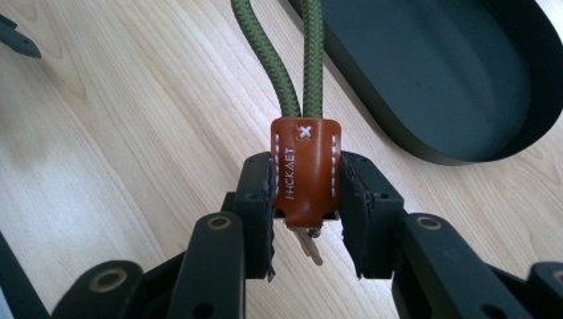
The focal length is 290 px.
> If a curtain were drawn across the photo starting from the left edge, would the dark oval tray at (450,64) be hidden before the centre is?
No
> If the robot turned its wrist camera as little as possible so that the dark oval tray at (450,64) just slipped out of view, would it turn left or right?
Left
